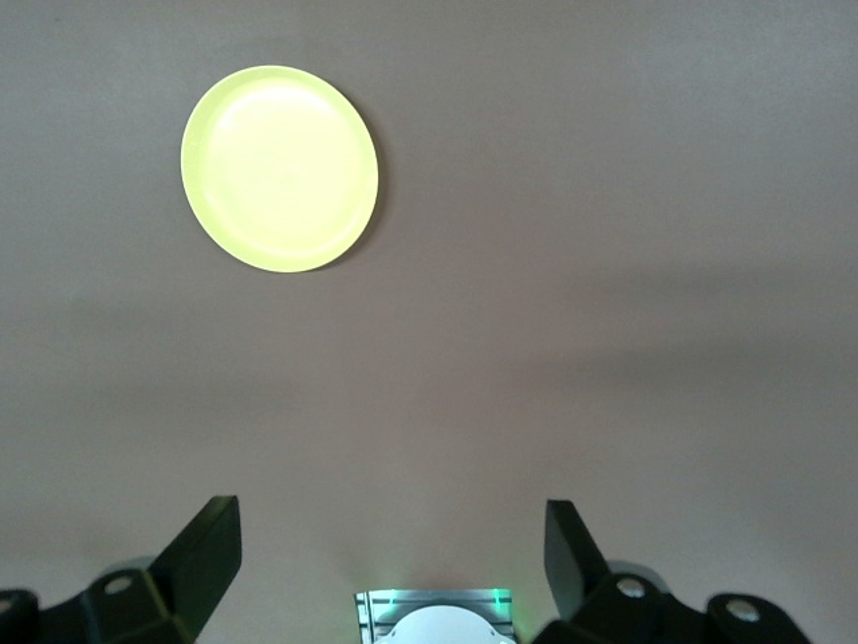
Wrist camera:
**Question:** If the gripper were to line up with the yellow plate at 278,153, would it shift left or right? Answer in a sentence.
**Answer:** Relative to the end effector, the yellow plate at 278,153 falls on the left.

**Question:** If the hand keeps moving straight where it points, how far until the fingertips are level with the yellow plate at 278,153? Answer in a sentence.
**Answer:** The forward distance from the fingertips along the gripper's pointing direction to the yellow plate at 278,153 is 13.8 in.

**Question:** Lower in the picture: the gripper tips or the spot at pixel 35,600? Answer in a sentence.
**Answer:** The spot at pixel 35,600 is lower in the picture.

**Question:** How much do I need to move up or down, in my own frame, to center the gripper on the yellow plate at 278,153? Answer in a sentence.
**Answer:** To bring the jaws onto the yellow plate at 278,153 vertically in the wrist view, the gripper should travel 7.2 in up.

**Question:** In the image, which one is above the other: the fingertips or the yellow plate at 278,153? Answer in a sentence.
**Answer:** The yellow plate at 278,153 appears above the fingertips in the image.

